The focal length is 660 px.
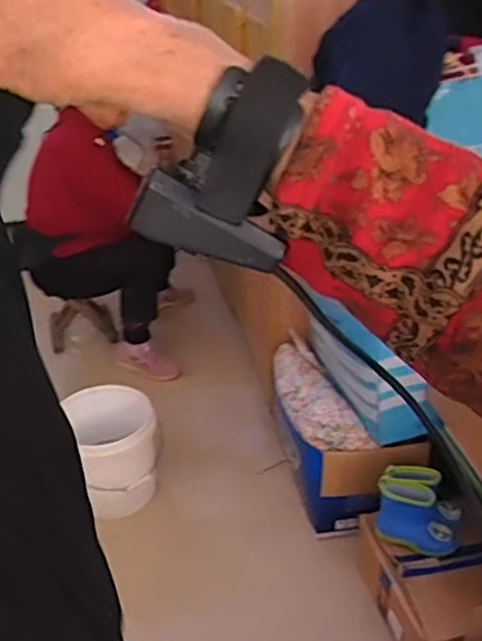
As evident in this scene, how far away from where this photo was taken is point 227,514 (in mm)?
1589

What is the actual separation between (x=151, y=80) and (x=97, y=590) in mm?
288

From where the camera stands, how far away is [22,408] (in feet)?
1.09

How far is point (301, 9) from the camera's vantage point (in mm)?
1388

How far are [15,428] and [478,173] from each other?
0.24 meters

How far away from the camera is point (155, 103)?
26.9cm

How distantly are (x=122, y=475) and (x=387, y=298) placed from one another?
51.68 inches

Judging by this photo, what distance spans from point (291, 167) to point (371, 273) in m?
0.05

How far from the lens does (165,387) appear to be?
2.08m

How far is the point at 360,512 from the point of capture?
1413 mm

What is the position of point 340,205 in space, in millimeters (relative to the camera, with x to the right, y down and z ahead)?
(39, -45, 265)

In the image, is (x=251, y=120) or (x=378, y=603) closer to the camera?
(x=251, y=120)

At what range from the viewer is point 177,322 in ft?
6.51

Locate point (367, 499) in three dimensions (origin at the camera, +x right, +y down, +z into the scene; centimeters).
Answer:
(26.5, 37.7, 137.7)

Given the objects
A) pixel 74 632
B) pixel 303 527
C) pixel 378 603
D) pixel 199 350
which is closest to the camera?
pixel 74 632

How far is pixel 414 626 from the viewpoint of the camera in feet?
3.89

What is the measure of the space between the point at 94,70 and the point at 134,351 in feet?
6.00

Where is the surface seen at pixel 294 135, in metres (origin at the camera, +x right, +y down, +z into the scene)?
(0.021, -0.071, 0.262)

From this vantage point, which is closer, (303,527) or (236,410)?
(303,527)

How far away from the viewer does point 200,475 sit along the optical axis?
1630mm

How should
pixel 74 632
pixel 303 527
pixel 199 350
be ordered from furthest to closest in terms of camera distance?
pixel 199 350, pixel 303 527, pixel 74 632

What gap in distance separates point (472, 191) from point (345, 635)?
4.410ft

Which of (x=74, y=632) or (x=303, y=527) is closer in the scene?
(x=74, y=632)
